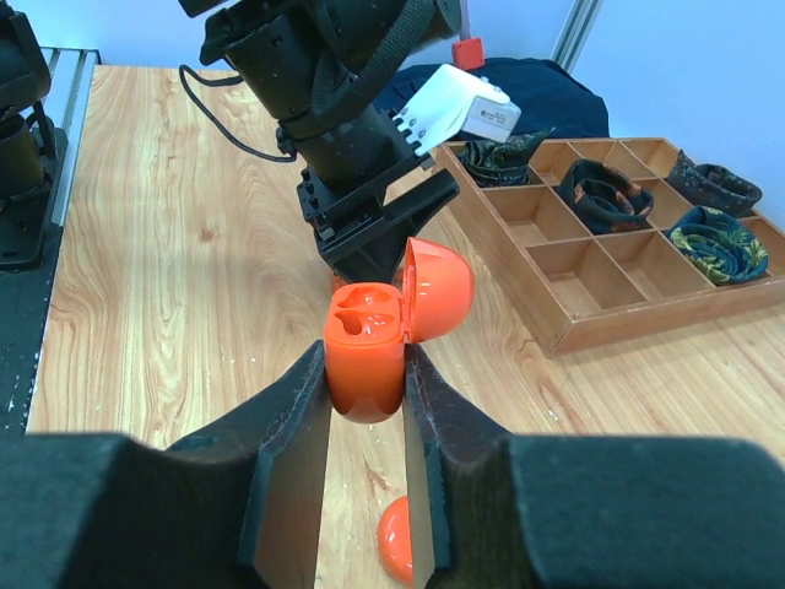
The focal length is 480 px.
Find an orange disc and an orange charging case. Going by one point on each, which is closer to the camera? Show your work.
Orange disc: at (394, 524), depth ~ 27.1 cm
Orange charging case: at (374, 318), depth ~ 12.8 cm
Compare the depths: 12.8 < 27.1
Answer: orange charging case
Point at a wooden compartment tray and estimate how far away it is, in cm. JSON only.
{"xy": [584, 288], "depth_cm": 46.9}
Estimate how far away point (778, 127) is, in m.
0.538
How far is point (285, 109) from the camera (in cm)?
27.2
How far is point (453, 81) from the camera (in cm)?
30.5
